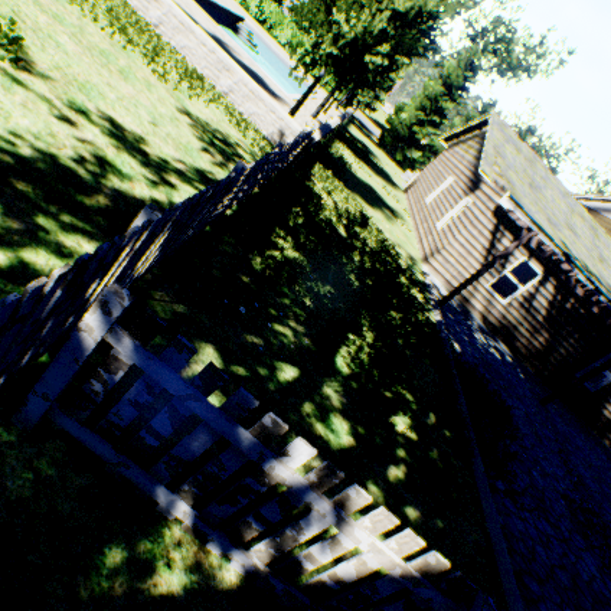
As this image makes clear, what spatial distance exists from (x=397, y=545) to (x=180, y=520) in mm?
1506

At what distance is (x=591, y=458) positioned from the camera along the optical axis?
1526 centimetres

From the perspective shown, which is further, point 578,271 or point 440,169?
point 440,169

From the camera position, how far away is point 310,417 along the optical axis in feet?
17.5

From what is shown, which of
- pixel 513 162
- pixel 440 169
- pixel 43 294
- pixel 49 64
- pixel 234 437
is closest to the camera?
pixel 43 294

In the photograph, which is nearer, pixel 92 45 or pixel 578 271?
pixel 92 45

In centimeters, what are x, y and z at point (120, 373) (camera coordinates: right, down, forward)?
(-110, 41, 260)

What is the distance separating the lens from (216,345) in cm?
496

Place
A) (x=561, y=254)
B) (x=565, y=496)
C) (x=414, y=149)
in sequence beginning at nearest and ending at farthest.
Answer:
(x=565, y=496) < (x=561, y=254) < (x=414, y=149)

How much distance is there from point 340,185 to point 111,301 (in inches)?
587

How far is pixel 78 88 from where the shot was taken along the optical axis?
6845mm

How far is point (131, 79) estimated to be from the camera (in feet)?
28.8

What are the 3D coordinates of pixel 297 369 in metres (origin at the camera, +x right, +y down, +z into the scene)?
(-0.13, 0.84, 5.86)

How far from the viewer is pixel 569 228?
21653 millimetres

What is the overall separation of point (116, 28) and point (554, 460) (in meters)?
14.5

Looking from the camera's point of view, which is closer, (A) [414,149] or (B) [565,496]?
(B) [565,496]

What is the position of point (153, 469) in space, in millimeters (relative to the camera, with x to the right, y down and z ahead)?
(-1002, 1078, 2873)

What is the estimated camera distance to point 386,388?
7.29 m

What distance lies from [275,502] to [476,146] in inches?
971

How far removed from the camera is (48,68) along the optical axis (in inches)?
259

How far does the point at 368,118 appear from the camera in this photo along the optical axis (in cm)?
6156

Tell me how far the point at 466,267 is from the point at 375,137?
31.9 meters

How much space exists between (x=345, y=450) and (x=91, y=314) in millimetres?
3800
